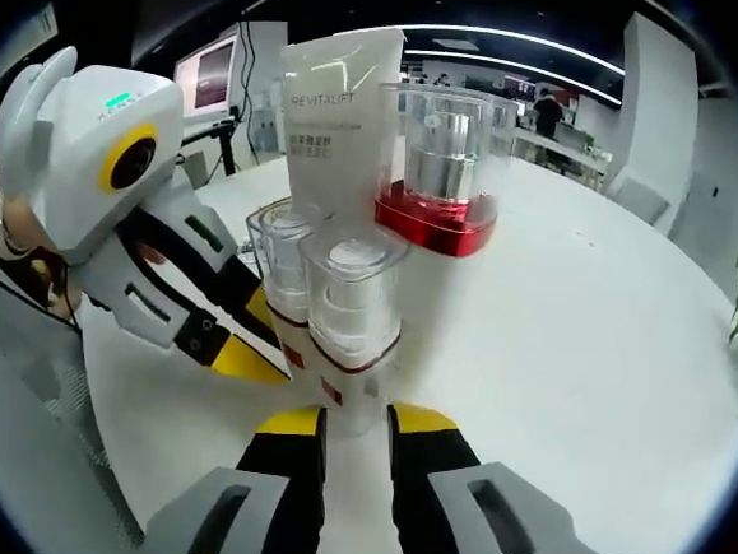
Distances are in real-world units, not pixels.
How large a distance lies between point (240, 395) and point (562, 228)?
0.510m

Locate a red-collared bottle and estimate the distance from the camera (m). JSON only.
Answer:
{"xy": [439, 173], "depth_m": 0.073}

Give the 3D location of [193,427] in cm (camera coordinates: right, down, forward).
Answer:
(-11.7, 10.0, 13.1)

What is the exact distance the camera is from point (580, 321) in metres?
0.214

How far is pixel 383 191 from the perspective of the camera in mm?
91

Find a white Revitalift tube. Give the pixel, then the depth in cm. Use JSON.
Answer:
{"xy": [332, 122], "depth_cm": 8.7}

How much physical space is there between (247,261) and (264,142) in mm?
4012

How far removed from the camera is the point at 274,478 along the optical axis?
0.052m

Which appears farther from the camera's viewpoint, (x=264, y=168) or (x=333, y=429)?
(x=264, y=168)

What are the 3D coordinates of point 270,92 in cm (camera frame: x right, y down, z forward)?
(-135.2, -264.3, 298.5)

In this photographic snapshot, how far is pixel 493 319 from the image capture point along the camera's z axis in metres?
0.217

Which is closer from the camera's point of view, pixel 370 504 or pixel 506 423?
pixel 370 504

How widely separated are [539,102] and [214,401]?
446.5 cm

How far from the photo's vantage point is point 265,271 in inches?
3.88

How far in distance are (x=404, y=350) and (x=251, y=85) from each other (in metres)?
4.518

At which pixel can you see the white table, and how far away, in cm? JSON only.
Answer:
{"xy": [569, 336], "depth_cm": 19.9}

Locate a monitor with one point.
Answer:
(210, 69)

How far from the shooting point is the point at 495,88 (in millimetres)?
3574

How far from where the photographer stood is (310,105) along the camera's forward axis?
0.087m

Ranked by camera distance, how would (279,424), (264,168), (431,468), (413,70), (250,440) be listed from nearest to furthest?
(431,468) < (279,424) < (250,440) < (264,168) < (413,70)

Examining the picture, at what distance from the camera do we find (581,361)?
177mm
